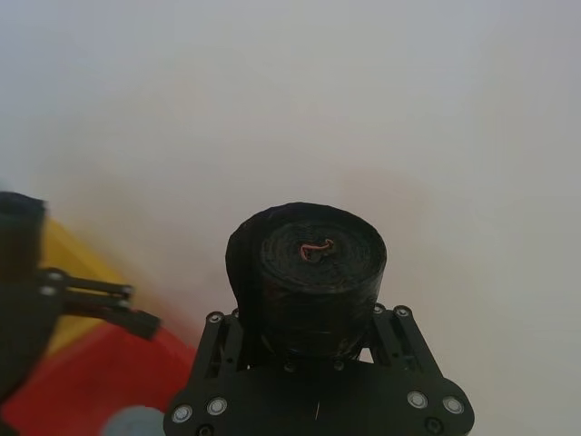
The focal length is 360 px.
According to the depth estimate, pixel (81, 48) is 0.317 meters from the camera.
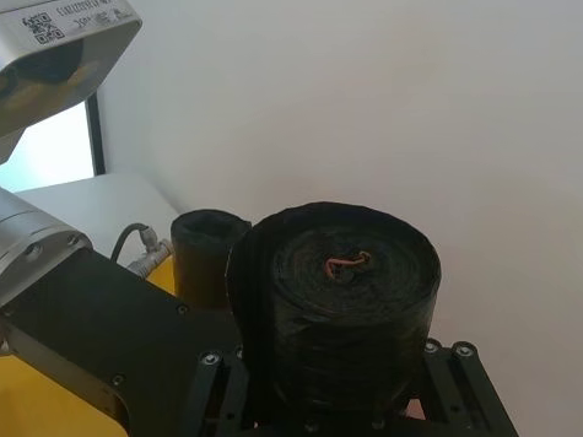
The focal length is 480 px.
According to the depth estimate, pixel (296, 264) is 0.119 meters from the camera.
